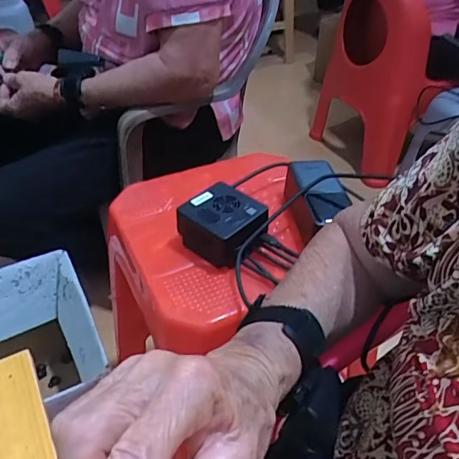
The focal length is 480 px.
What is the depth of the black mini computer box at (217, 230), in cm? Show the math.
Edge pixels: (239, 190), (194, 253)
True size ≈ 8.8 cm
Size in pixels = √((239 - 194)² + (253 - 190)²) = 77 px
Distance from the camera = focal length × true size / size in pixels = 480 × 8.8 / 77 = 54.9 cm
